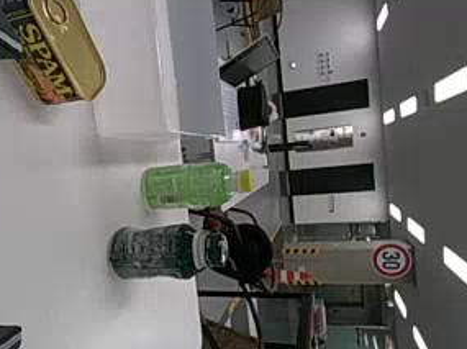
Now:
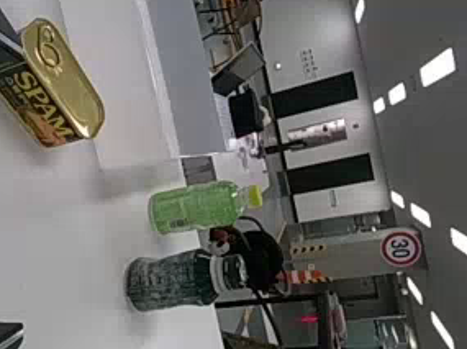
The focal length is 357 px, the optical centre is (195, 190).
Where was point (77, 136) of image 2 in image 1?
[76, 96]
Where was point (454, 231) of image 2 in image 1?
[447, 250]
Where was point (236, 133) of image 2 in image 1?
[241, 125]
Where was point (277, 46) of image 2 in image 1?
[295, 45]
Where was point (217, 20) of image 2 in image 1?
[237, 11]
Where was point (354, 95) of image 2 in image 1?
[366, 104]
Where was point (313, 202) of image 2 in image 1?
[311, 205]
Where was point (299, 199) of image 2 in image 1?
[297, 200]
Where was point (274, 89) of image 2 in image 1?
[286, 87]
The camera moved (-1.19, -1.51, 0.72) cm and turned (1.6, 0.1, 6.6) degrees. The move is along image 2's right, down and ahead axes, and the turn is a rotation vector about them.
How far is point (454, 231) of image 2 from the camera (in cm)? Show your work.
In image 1: (447, 250)
Lens distortion: small
Corrected for the turn = (447, 250) rotated by (-1.6, -0.1, -6.6) degrees = (453, 231)
Shift in x = 453 - 454 = -1 px, too small to triangulate
Depth ≈ 494.2 cm
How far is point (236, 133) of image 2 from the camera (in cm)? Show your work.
In image 1: (241, 125)
Lens distortion: small
Corrected for the turn = (241, 125) rotated by (-1.6, -0.1, -6.6) degrees = (233, 130)
Shift in x = 233 - 236 = -3 px, too small to triangulate
Depth ≈ 165.5 cm
